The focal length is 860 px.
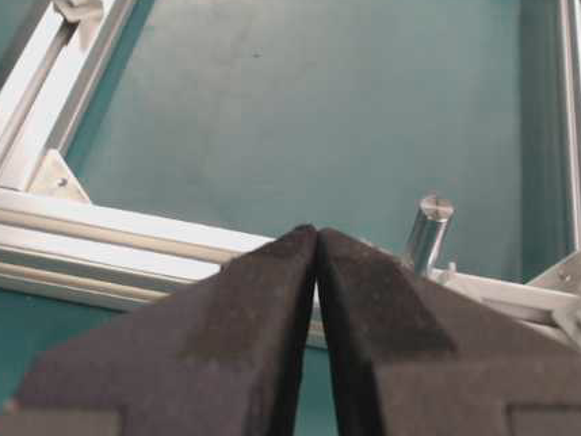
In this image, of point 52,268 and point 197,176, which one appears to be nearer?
point 52,268

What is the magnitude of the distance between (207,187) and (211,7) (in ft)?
0.458

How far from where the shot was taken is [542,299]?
356mm

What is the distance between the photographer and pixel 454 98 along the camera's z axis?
0.472 meters

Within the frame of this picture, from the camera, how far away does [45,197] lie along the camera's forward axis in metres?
0.362

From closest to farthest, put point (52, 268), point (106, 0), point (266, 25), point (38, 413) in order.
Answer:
point (38, 413), point (52, 268), point (106, 0), point (266, 25)

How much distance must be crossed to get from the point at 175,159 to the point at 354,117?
0.325 ft

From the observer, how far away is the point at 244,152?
0.430 m

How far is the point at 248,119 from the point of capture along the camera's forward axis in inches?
17.51

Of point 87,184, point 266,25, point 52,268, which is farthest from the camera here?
point 266,25

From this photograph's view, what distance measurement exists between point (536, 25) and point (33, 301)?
341 mm

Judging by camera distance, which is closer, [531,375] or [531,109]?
[531,375]

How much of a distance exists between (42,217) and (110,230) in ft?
0.094

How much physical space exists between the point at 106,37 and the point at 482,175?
207 millimetres

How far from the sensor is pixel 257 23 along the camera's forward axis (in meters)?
0.496

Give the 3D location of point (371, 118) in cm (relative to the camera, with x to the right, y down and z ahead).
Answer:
(4.3, -5.3, 45.5)

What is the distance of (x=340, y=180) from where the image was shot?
1.392ft

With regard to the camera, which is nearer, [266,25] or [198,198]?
[198,198]

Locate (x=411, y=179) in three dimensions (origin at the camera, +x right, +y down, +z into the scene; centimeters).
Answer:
(6.0, -1.9, 43.0)

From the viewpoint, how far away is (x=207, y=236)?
36.0 centimetres

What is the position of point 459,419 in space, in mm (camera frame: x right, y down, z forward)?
(15, 18, 75)

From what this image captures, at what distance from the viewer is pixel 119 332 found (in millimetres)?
94
